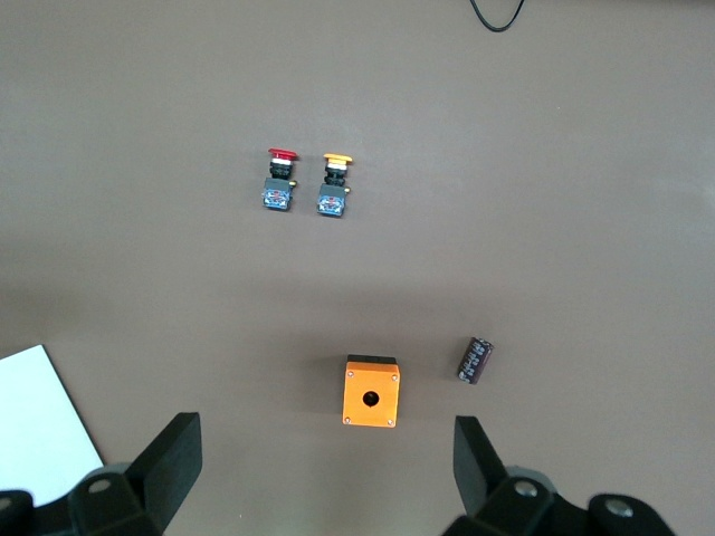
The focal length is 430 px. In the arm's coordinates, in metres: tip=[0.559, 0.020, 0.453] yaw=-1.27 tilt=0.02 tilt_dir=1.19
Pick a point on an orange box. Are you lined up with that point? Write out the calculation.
Orange box: pixel (371, 376)
Where the gripper would land: (354, 278)
Gap right in the picture ~ 0.022 m
Gap up in the picture ~ -0.125 m
Picture right, in the arm's axes = (cos(yaw), sin(yaw)) = (cos(-1.27), sin(-1.27)) = (0.296, -0.955)
Picture up, in the arm's axes = (-sin(yaw), cos(yaw)) = (0.955, 0.296)
Move = gap right * picture right + gap up * picture up = 0.022 * (0.296, -0.955) + (-0.125) * (0.955, 0.296) = (-0.113, -0.058) m
Target = tip + move = (0.559, 0.020) + (-0.113, -0.058) = (0.446, -0.038) m
Distance to move = sqrt((-0.113)**2 + (-0.058)**2) = 0.127 m
Lined up (within 0.02 m)? 0.127 >= 0.02, so no
